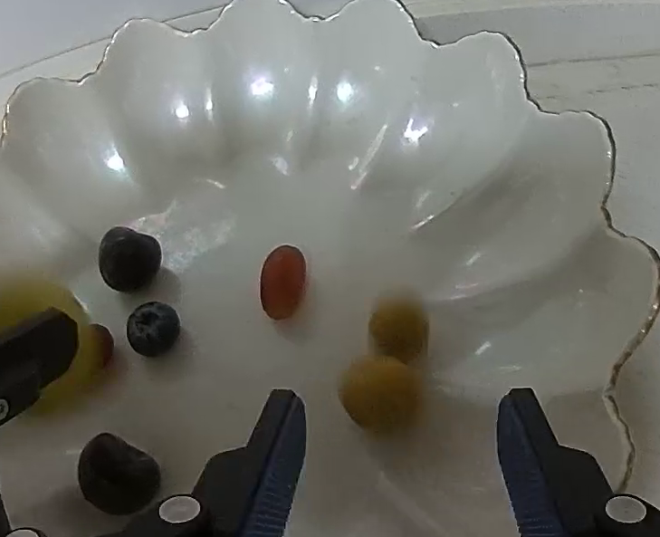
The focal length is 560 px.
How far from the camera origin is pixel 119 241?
223 millimetres

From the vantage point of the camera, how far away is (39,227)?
24.2 centimetres

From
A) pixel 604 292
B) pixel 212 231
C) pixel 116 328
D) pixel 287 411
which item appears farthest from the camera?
pixel 212 231

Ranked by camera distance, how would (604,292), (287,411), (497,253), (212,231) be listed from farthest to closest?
(212,231) → (497,253) → (604,292) → (287,411)

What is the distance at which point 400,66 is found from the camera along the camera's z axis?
0.774 ft

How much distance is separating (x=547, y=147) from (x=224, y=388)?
15.3cm

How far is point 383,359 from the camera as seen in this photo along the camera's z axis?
191 mm

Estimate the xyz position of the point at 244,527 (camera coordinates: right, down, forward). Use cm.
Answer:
(-1.4, 3.9, 7.8)

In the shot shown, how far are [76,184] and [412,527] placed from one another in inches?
8.40

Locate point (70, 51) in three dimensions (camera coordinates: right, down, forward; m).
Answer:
(-0.146, -0.116, 0.267)

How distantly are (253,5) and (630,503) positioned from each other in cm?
25.6

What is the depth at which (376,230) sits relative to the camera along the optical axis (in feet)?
0.782

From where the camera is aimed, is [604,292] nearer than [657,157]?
Yes

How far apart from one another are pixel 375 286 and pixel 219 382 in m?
0.073

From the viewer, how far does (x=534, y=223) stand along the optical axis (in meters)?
0.191

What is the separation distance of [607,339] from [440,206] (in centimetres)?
10.0

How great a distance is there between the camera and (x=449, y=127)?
0.742 feet

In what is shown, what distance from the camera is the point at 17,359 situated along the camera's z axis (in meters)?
0.121

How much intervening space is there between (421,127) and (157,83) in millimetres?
131

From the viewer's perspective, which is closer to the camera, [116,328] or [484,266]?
[484,266]

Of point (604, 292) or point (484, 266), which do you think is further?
point (484, 266)

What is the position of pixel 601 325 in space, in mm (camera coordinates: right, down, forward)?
(80, 17, 150)

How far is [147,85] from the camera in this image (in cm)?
25.5
